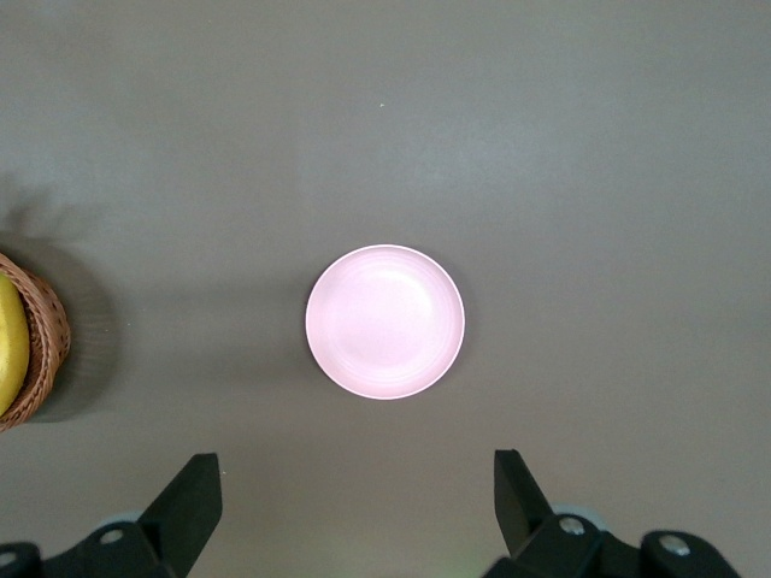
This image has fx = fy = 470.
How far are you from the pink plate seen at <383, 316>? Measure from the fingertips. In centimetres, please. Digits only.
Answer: 43.0
